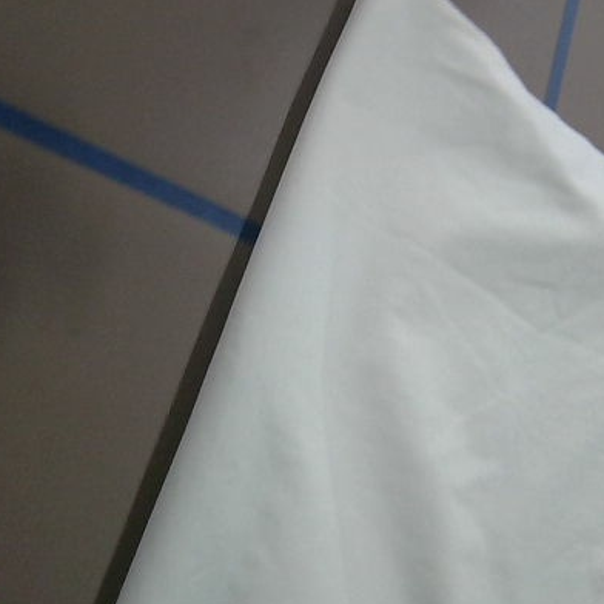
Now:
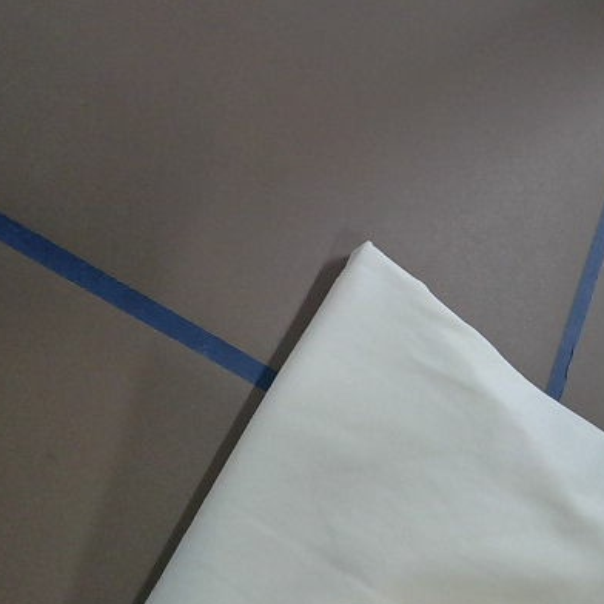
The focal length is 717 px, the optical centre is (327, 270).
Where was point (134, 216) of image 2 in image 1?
[113, 81]
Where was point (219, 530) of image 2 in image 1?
[242, 395]
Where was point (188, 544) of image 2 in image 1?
[215, 411]
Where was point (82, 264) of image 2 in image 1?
[66, 136]
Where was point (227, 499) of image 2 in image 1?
[246, 365]
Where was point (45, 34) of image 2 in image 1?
out of view
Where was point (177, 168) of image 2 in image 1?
[151, 27]
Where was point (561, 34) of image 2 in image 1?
out of view
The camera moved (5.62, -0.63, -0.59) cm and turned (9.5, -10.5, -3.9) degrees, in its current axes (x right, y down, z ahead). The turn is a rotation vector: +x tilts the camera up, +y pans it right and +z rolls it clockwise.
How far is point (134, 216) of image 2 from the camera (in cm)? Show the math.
Same point in image 1: (113, 81)
Lens distortion: small
Without the rotation = (113, 81) rotated by (-9.5, 10.5, 3.9) degrees = (263, 200)
Shift in x = 263 - 134 = 129 px
Pixels from centre = 263 - 327 = -64 px
Depth = (focal length * move right - pixels from centre * move ahead) / shift = (717 * 5.62 - (-64) * (-0.59)) / 129 = (4029.54 - 37.76) / 129 = 3991.78 / 129 = 30.9 cm
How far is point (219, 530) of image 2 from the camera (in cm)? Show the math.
Same point in image 1: (242, 395)
Lens distortion: small
Without the rotation = (242, 395) rotated by (-9.5, 10.5, 3.9) degrees = (360, 520)
Shift in x = 360 - 219 = 141 px
Pixels from centre = 360 - 327 = 33 px
Depth = (focal length * move right - pixels from centre * move ahead) / shift = (717 * 5.62 - 33 * (-0.59)) / 141 = (4029.54 - (-19.47)) / 141 = 4049.01 / 141 = 28.7 cm
